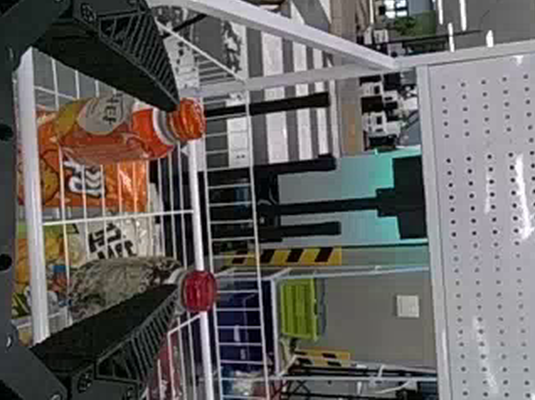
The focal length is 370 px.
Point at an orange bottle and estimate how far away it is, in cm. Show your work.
Location: (115, 130)
Endpoints: (57, 135), (204, 119)
Apparent size = √((204 - 57)² + (135 - 119)²) = 148 px
Physical size ≈ 13.2 cm
Depth = focal length × physical size / apparent size = 370 × 13.2 / 148 = 33.0 cm
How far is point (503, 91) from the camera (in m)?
0.462
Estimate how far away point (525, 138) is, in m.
0.455
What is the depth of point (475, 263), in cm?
46.6
